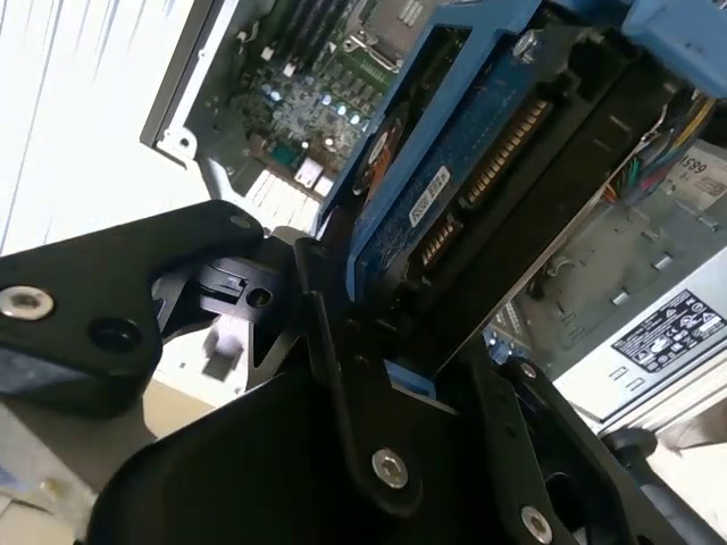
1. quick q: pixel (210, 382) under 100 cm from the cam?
Yes
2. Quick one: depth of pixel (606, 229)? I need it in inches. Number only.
15
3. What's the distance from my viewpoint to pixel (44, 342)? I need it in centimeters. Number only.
6
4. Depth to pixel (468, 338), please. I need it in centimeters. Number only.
11
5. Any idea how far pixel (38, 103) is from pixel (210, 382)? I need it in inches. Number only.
15
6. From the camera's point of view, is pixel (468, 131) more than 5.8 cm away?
Yes
